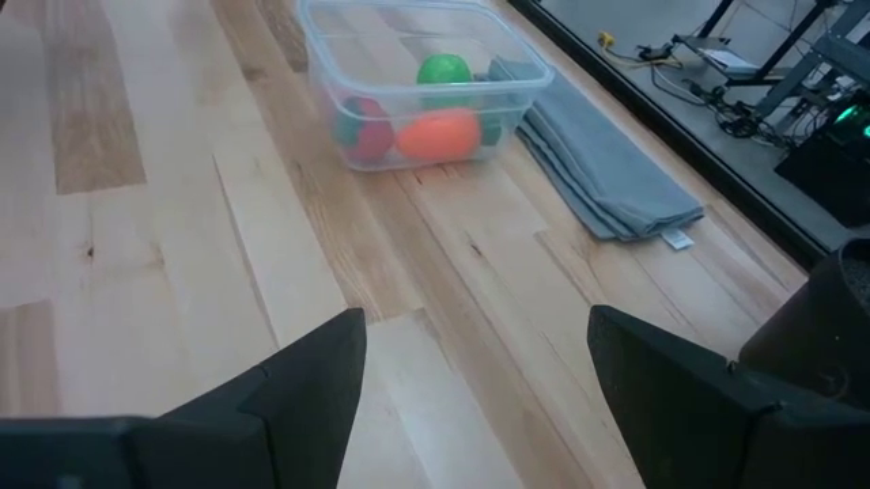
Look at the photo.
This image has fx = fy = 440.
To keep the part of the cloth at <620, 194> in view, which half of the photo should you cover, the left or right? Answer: left
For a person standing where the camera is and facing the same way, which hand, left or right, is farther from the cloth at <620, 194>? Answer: left
